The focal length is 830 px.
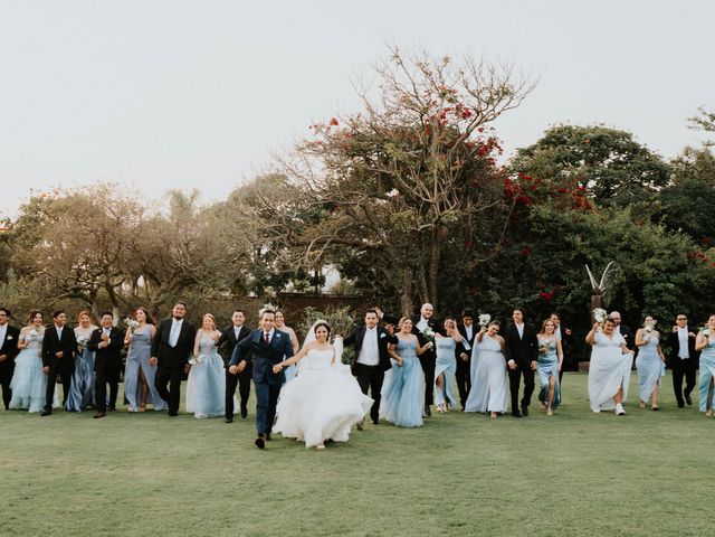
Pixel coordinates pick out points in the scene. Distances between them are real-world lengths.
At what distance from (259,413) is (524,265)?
71.4 feet

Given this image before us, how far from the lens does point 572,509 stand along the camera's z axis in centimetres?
659

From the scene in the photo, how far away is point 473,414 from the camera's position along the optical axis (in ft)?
45.9

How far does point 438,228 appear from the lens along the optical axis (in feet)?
95.4

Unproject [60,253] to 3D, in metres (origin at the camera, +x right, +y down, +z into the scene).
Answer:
(-10.36, -0.53, 28.94)

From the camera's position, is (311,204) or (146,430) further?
(311,204)

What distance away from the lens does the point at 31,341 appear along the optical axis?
14695mm

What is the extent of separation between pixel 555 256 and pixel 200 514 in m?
25.3

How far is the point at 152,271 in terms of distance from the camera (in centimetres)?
3048

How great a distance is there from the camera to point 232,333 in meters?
13.5

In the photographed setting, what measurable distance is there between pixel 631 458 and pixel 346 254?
2255cm

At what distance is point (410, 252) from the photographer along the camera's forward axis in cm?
2959

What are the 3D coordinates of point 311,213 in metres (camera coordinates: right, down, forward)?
(-1.90, -2.26, 33.88)

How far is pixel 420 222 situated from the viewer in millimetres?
28109

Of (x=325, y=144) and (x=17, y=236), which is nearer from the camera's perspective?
(x=325, y=144)

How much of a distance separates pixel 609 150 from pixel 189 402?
33.6 metres

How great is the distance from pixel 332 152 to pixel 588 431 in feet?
59.2

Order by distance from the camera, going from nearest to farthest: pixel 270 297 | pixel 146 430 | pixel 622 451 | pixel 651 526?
pixel 651 526, pixel 622 451, pixel 146 430, pixel 270 297

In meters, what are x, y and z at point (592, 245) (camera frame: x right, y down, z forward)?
(8.52, -0.83, 30.02)

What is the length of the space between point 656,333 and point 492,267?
14805mm

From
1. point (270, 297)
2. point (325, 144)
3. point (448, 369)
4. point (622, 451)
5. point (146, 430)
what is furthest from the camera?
point (270, 297)

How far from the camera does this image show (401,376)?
1268 cm

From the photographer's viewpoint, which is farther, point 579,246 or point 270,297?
point 270,297
